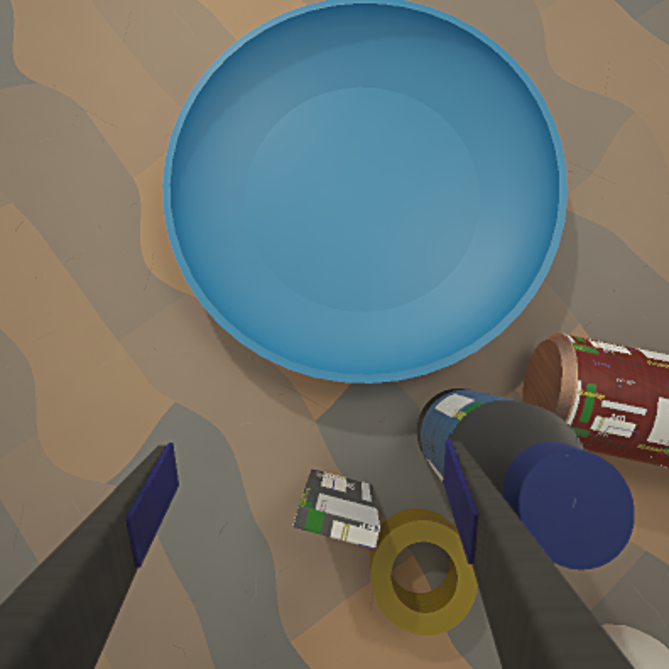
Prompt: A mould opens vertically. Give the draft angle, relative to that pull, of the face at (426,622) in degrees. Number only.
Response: 90

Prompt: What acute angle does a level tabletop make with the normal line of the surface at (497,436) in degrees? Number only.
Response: 22

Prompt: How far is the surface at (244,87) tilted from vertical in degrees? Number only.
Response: 54

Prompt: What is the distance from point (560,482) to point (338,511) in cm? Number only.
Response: 9.9

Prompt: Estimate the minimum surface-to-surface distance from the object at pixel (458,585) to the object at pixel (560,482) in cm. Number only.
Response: 2.0

